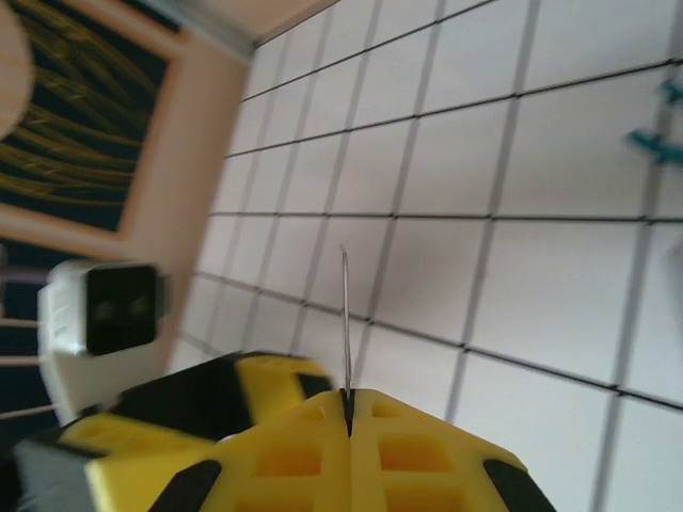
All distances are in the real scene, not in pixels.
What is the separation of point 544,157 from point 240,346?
40.6 cm

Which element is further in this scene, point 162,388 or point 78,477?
point 162,388

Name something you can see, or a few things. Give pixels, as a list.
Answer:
- black card (345,308)

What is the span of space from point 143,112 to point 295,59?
0.900 ft

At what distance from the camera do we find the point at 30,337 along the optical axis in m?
0.613

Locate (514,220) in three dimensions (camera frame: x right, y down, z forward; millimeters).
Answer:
(126, -29, 305)

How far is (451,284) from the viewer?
331mm

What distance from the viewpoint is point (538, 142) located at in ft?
1.000

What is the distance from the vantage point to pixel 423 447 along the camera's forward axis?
0.233 ft

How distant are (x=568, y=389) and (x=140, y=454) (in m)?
0.237

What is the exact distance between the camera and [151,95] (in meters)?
0.695

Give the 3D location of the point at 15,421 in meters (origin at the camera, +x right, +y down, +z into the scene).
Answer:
(-0.475, 0.236, 0.609)

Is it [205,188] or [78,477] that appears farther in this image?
[205,188]

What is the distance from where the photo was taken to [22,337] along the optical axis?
0.607 meters

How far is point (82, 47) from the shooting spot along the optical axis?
0.629m

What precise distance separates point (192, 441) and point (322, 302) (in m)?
0.304

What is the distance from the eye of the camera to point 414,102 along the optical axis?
410 mm
